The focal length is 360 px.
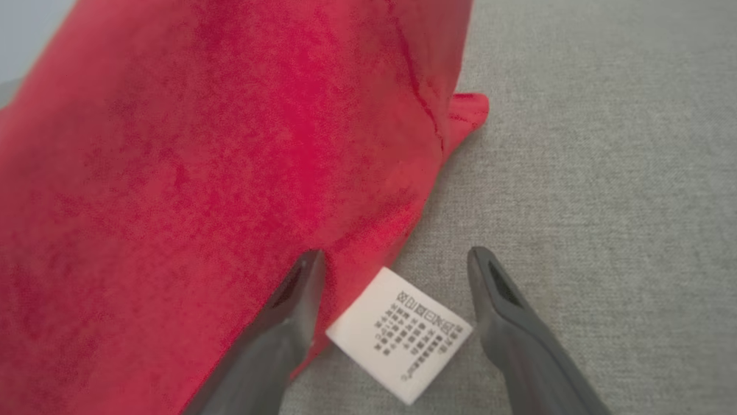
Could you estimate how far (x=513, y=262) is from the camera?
0.388ft

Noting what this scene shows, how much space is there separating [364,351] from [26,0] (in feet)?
2.414

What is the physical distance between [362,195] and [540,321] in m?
0.071

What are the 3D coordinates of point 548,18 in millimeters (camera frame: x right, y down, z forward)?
(109, -114, 218)

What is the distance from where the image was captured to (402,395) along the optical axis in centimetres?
10.1

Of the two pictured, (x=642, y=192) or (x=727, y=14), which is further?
(x=727, y=14)

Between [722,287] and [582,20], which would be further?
[582,20]

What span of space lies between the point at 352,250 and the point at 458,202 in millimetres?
48

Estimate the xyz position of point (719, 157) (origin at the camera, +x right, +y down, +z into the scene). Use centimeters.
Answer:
(13.1, -2.0, 12.0)

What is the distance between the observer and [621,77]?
0.162 m

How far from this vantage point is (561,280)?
110mm

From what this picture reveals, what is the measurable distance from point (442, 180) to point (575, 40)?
12.2 cm

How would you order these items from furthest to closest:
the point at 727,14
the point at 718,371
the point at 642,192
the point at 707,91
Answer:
the point at 727,14
the point at 707,91
the point at 642,192
the point at 718,371

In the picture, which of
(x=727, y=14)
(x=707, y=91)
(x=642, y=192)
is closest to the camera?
(x=642, y=192)

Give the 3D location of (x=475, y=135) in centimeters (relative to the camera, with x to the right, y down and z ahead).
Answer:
(4.9, -3.2, 16.2)

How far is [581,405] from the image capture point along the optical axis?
0.056 m

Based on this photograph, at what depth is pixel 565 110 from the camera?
15.7cm

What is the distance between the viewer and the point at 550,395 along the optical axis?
0.060 metres

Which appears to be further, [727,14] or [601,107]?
[727,14]

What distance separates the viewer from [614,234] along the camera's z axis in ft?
0.373

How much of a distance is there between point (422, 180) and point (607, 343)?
82 mm

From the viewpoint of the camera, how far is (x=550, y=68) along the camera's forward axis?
180 mm
